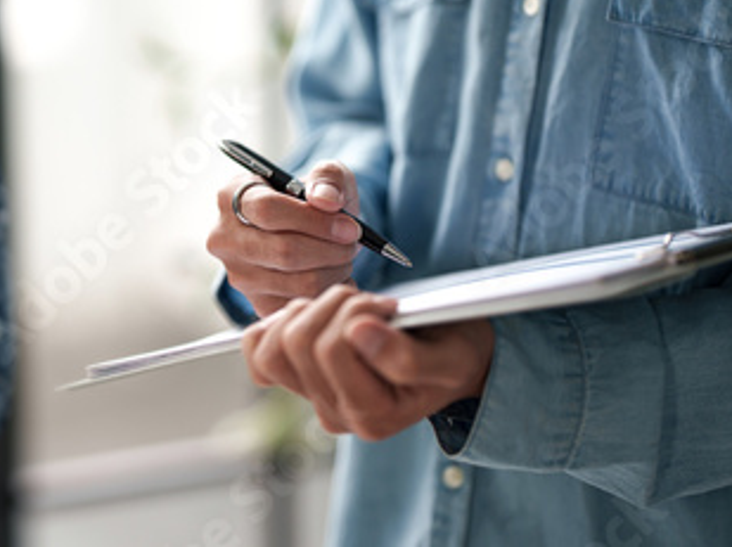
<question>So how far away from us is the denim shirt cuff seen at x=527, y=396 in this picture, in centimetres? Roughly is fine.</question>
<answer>Roughly 93 centimetres from the viewpoint.</answer>
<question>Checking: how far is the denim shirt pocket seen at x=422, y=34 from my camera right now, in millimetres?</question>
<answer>It's roughly 1146 millimetres from the lens.</answer>
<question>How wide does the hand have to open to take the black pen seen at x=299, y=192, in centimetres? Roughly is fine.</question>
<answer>Maybe 1 centimetre.</answer>
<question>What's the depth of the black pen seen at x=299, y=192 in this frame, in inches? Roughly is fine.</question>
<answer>Roughly 40 inches.</answer>
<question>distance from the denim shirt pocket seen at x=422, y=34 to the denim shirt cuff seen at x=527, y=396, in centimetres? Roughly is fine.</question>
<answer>Roughly 30 centimetres.</answer>
